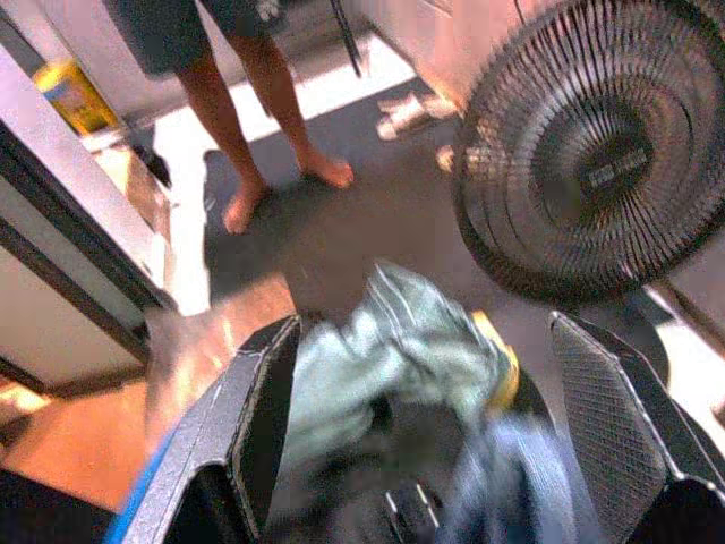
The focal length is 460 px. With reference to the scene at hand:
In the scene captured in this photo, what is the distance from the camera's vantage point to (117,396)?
3.384 feet

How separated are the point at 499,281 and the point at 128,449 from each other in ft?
2.75

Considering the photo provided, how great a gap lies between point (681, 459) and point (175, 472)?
0.07 metres

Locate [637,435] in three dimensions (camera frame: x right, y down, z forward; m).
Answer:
(0.044, 0.026, 0.073)

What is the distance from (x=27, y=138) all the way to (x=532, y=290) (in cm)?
90.7

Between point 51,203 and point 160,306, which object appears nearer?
point 51,203

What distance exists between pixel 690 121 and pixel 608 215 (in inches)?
4.45

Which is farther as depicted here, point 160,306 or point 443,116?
point 443,116

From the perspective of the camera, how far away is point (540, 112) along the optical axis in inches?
17.83

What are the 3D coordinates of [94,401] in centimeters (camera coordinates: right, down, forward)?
(-61.0, 29.7, 103.8)

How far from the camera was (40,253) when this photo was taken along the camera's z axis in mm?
785

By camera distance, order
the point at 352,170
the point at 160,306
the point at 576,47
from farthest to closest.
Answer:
1. the point at 352,170
2. the point at 160,306
3. the point at 576,47

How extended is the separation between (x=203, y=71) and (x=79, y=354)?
0.70m

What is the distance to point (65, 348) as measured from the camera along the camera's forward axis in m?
0.93

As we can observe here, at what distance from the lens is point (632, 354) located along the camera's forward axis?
0.08 meters

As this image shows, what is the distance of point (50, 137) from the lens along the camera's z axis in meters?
0.90

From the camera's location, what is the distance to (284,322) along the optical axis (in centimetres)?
10.9

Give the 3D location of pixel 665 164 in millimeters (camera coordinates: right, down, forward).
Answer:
(309, -108, 469)

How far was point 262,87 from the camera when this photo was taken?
1199 mm

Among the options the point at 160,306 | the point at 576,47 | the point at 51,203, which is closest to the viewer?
the point at 576,47

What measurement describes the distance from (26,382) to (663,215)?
119.1 cm

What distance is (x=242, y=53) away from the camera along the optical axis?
1.12 metres
